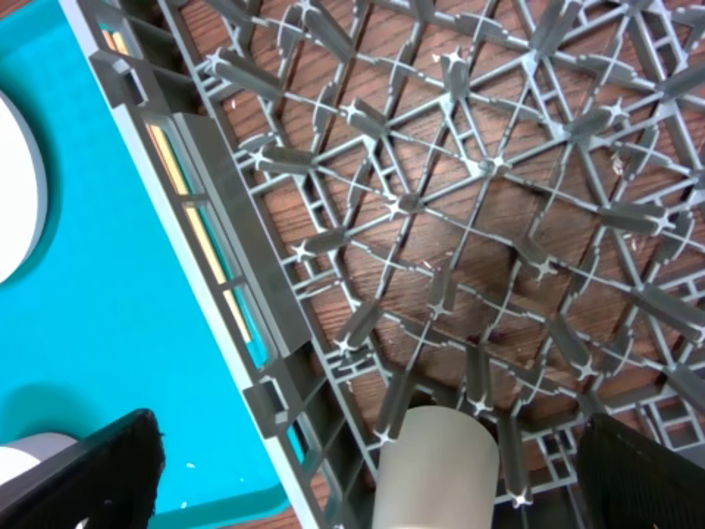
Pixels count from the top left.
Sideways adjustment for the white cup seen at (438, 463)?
right by 0.039 m

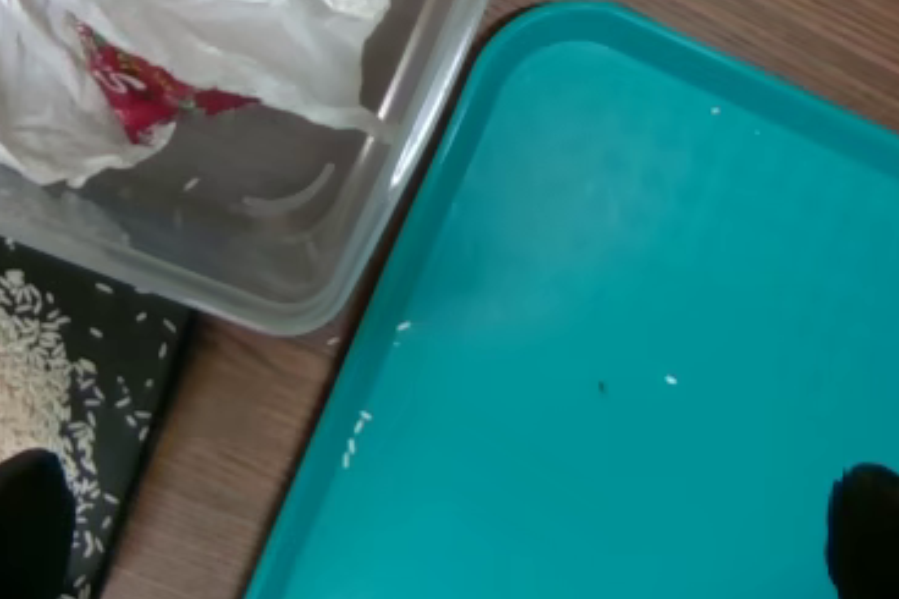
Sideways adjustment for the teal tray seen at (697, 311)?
right by 0.104 m

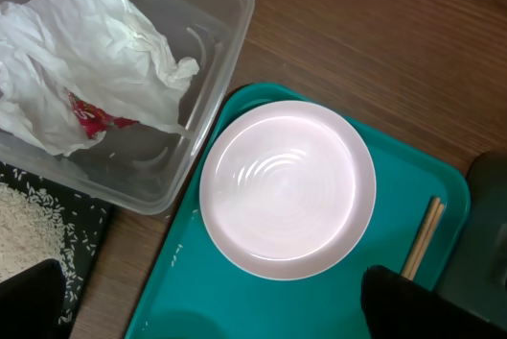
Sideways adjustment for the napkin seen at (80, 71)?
left by 0.109 m

